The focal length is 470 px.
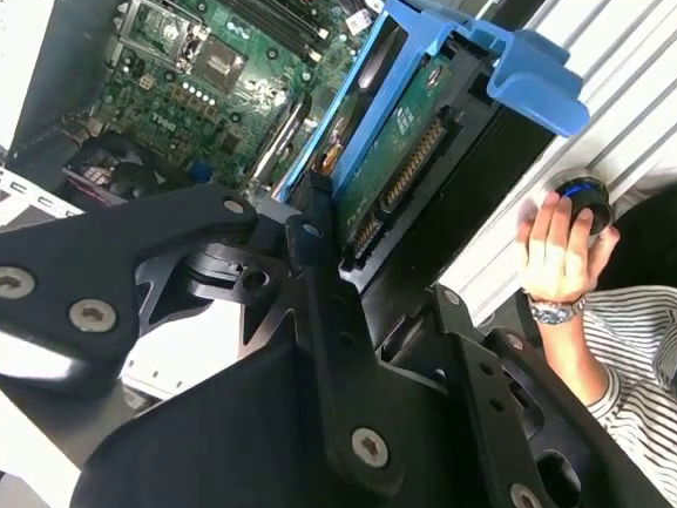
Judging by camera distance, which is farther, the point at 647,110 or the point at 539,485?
the point at 647,110

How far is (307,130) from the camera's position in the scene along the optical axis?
1.571ft

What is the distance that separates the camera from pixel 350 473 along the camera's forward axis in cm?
6.0

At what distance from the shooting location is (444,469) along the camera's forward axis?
0.075 m

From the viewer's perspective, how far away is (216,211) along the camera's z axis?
10.2 centimetres

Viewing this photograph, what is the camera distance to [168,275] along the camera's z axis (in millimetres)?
95

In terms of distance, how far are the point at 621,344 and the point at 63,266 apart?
1.019m

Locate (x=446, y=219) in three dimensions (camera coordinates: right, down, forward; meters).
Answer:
(0.027, -0.009, 0.117)

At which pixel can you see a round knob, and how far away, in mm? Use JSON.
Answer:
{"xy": [586, 192], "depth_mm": 500}

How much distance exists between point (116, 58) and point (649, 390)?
0.803 meters

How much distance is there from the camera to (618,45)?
0.455 meters

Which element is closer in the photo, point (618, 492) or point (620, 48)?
point (618, 492)

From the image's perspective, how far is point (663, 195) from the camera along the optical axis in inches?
29.98

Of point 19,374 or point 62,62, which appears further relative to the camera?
point 62,62

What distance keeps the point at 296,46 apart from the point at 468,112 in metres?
0.370

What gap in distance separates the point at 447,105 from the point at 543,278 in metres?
0.489

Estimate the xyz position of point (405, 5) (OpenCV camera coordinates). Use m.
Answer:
(0.023, -0.085, 0.157)

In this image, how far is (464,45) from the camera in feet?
0.371
